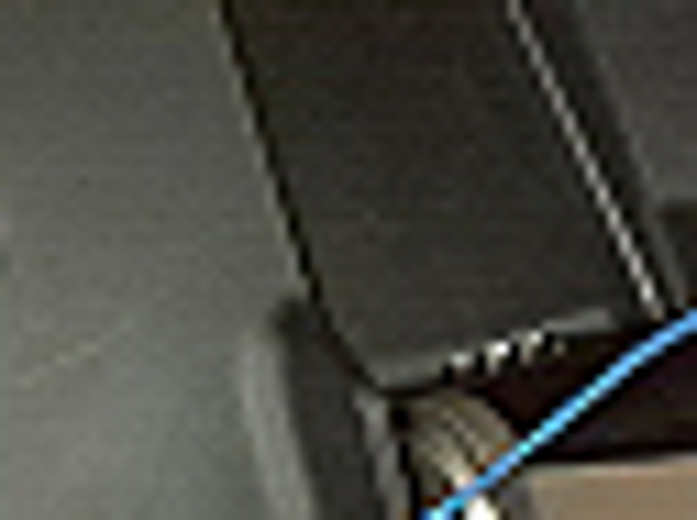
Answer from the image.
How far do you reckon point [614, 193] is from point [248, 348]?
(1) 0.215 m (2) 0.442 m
(1)
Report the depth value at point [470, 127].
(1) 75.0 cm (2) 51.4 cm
(2)
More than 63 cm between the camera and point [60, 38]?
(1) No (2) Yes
(1)
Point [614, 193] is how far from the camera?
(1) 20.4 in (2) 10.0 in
(1)
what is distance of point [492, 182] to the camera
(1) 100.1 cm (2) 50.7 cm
(2)
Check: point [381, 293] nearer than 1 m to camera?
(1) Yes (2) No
(1)
